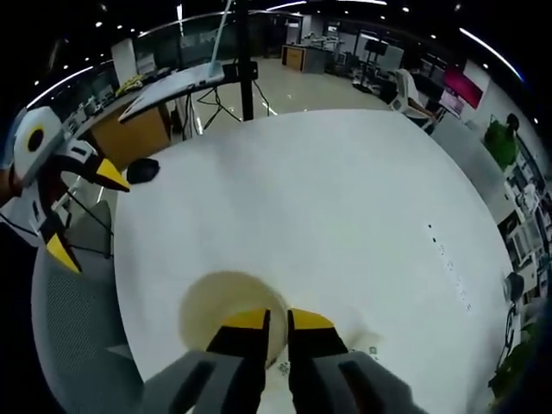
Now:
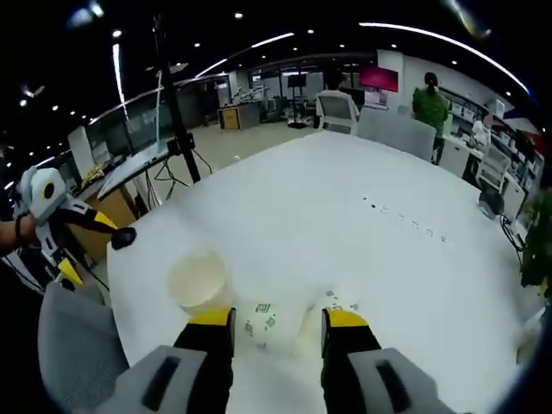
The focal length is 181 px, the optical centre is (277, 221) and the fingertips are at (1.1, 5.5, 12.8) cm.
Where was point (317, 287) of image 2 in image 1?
[354, 322]
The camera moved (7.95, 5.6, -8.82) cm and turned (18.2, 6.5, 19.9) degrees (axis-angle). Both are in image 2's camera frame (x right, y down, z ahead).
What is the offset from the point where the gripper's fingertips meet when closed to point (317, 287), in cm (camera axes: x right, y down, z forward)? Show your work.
In image 1: (354, 322)
Lens distortion: too large to triangulate
Depth by eye: about 25.8 cm
Right of the camera: about 6.2 cm
Down from the camera: about 10.1 cm
From the fingertips = (right, down, depth) - fingertips = (6.2, 10.1, 25.8) - (1.1, 5.5, 12.8) = (5.1, 4.6, 13.0) cm
Would closing now pinch that exact spot? no
